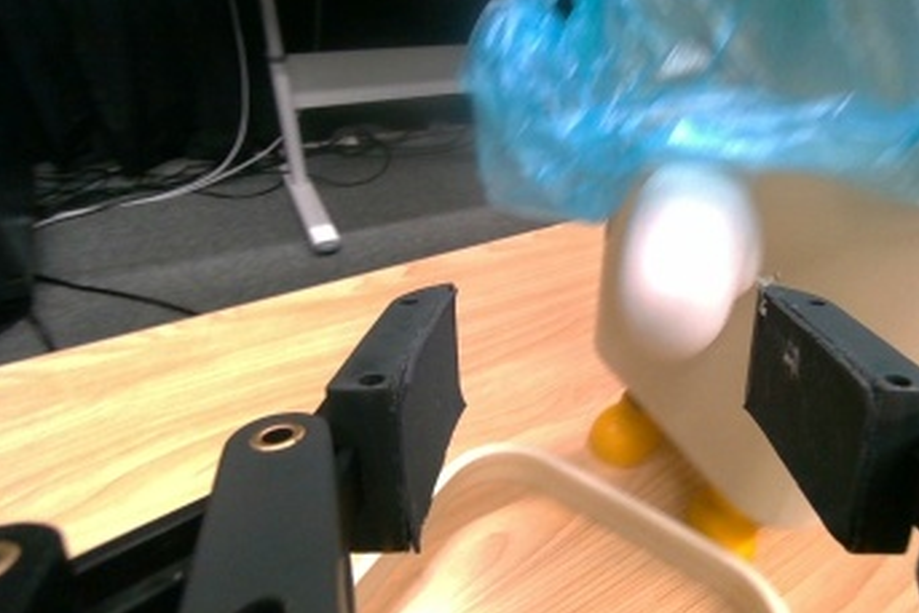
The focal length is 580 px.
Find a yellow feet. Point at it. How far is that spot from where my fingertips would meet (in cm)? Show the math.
Where the fingertips would meet: at (597, 337), depth ~ 11.4 cm
Yellow feet: at (622, 432), depth ~ 32.5 cm
Ahead = object depth - fingertip depth = 32.5 - 11.4 = 21.1 cm
Right of the fingertips ~ 3.2 cm
Down from the fingertips ~ 6.7 cm
Total distance = sqrt(ahead**2 + right**2 + down**2) = sqrt(21.1**2 + 3.2**2 + 6.7**2) = 22.4 cm
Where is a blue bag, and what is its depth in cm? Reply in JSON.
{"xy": [914, 86], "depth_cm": 11.9}
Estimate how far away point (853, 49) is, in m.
0.125
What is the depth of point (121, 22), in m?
1.493
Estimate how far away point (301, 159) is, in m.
1.668
